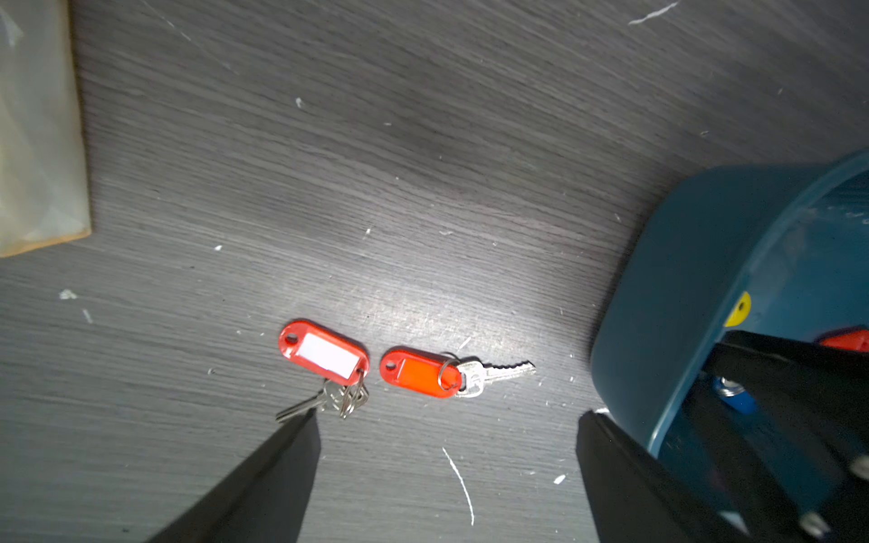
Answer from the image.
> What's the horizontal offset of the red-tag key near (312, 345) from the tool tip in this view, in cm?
left 6.7
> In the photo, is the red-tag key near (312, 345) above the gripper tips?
yes
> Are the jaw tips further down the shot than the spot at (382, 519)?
no
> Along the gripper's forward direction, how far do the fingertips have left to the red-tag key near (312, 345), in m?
0.061
